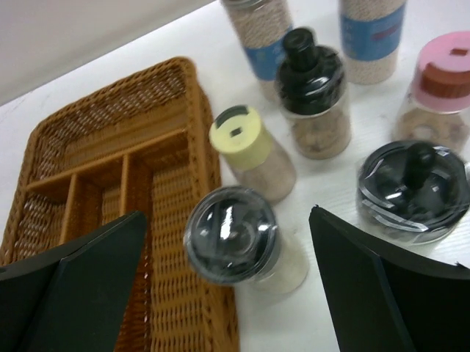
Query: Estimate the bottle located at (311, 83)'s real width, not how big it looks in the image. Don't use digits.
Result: five centimetres
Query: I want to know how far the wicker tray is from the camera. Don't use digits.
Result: thirty-nine centimetres
